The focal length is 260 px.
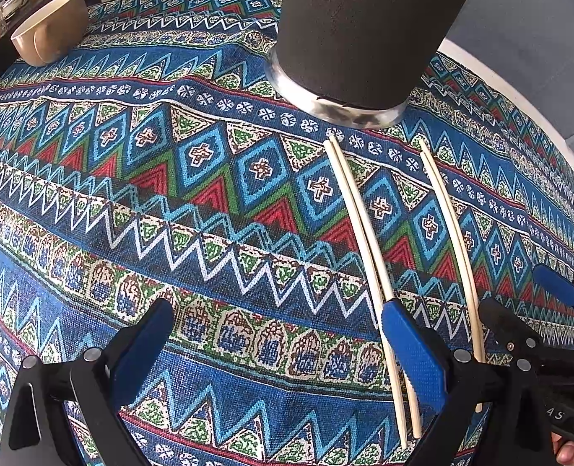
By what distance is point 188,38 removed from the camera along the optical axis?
0.561 ft

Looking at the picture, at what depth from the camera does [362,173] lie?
15.0cm

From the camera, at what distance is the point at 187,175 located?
13.5 cm

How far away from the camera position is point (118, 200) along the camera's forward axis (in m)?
0.120

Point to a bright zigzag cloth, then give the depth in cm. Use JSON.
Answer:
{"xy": [118, 190], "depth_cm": 12.1}

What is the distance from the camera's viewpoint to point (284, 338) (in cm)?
11.7

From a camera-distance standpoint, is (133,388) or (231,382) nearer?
(133,388)

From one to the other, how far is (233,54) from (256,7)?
11.1 cm

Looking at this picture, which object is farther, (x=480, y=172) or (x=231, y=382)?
(x=480, y=172)

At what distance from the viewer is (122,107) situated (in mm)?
143

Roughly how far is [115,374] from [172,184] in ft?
0.340

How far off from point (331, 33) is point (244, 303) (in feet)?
0.482

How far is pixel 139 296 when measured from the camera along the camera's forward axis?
112 mm

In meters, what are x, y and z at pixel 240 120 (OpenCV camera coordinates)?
(-0.028, -0.070, 0.148)

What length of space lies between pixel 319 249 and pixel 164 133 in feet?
0.374

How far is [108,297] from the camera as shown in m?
0.108

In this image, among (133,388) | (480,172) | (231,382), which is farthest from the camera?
(480,172)

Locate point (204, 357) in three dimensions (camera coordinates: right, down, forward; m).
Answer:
(-0.039, 0.060, 0.109)
